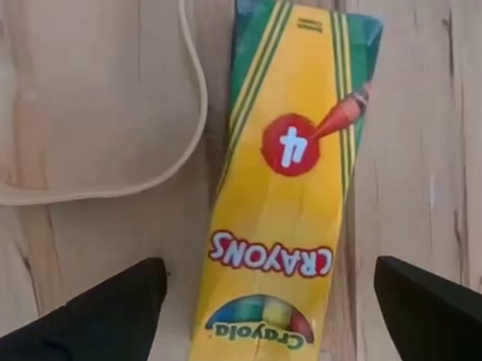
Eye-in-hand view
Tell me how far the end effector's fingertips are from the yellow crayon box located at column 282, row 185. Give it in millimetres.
About 32 mm straight-line.
